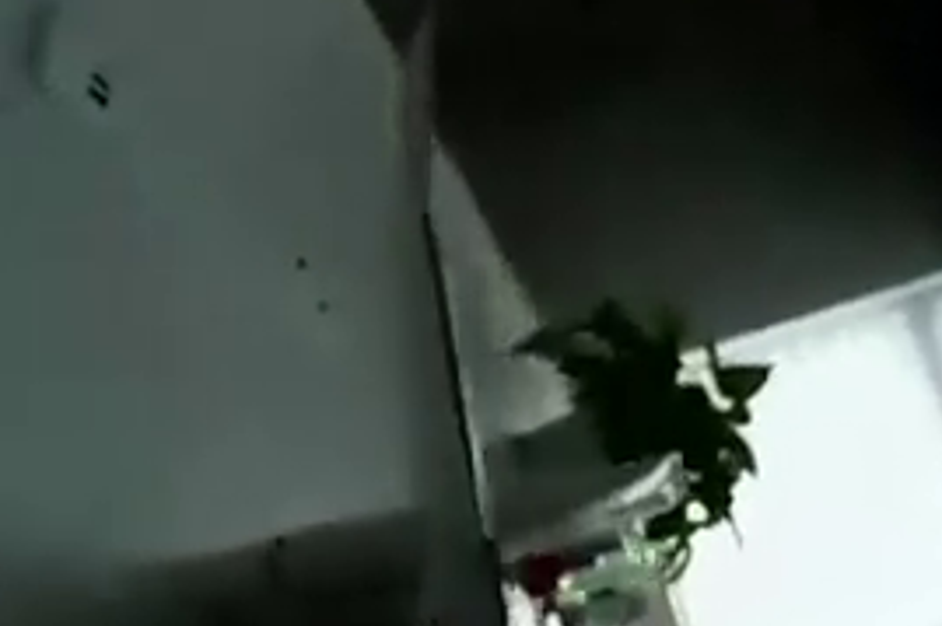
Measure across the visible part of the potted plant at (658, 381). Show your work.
True size ≈ 34.1 cm
Edge pixels: (605, 302), (734, 494)
Size in pixels = √((734 - 605)² + (494 - 302)²) = 231 px
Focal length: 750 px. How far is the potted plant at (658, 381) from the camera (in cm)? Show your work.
Distance = focal length × true size / size in pixels = 750 × 34.1 / 231 = 110.7 cm
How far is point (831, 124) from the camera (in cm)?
273.6
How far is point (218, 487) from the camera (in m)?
0.293
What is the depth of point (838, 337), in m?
2.511
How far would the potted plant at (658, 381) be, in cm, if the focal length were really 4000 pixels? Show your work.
Distance = focal length × true size / size in pixels = 4000 × 34.1 / 231 = 590.5 cm
